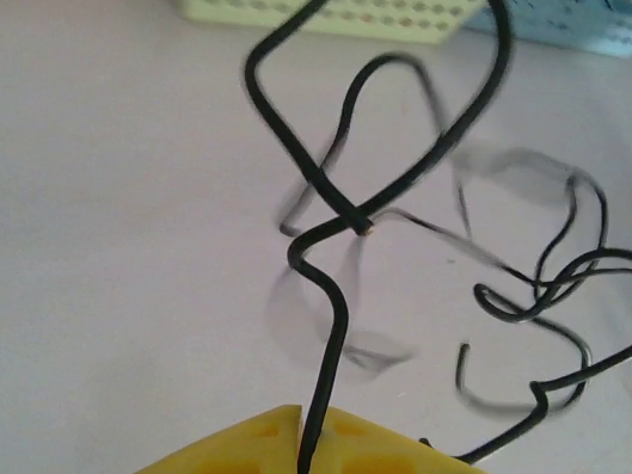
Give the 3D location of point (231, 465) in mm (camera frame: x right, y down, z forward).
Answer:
(-13, 35, 71)

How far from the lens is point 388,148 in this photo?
0.320 metres

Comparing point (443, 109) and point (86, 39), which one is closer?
point (86, 39)

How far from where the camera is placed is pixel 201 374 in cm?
23.8

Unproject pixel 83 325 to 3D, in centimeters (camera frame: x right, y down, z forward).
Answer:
(-11.5, 4.4, 22.5)

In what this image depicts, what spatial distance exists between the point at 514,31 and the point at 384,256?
8.91 inches

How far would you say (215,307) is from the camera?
9.86 inches

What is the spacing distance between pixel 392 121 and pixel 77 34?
20.1 cm

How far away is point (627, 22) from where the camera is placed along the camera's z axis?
0.385 meters

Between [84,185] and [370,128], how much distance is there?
0.596 ft

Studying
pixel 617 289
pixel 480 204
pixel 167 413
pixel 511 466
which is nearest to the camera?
pixel 167 413

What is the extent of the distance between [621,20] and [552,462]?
33.7 cm

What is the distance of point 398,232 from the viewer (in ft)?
1.001

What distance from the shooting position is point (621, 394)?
33.6cm

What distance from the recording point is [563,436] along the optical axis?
30.8cm

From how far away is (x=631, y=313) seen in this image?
360mm

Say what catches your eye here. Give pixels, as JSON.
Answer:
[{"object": "black cable", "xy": [335, 328]}]

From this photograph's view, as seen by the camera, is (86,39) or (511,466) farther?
(511,466)
